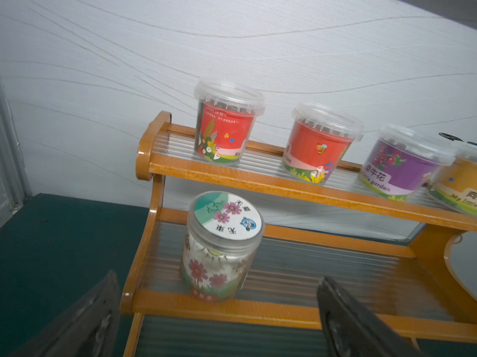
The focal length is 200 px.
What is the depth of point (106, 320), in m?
0.086
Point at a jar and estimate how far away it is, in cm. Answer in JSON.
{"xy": [220, 248], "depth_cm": 18.9}
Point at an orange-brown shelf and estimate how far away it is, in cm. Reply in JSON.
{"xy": [246, 180], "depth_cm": 18.3}
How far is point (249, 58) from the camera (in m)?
0.400
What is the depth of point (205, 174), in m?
0.176
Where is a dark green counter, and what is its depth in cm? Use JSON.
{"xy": [28, 264], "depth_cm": 35.8}
